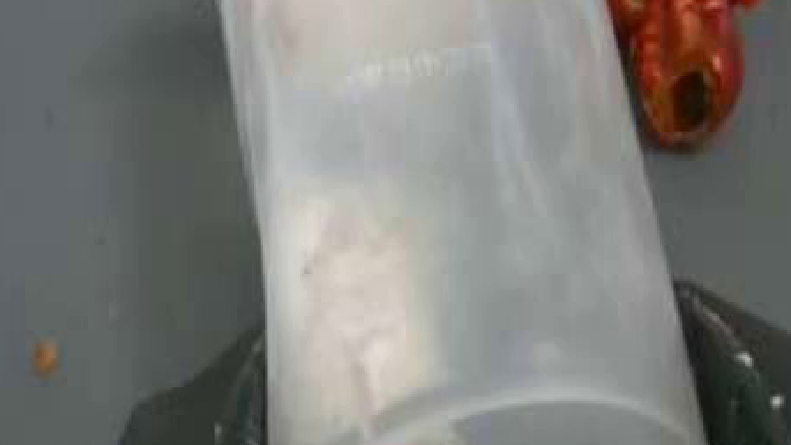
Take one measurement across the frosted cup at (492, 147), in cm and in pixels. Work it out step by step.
Physical span ≈ 5.2 cm
Edges: (250, 179), (634, 129)
Span in the image = √((634 − 250)² + (179 − 129)²) = 387 px
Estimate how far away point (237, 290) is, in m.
0.171
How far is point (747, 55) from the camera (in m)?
0.233
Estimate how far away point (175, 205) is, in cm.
18.6
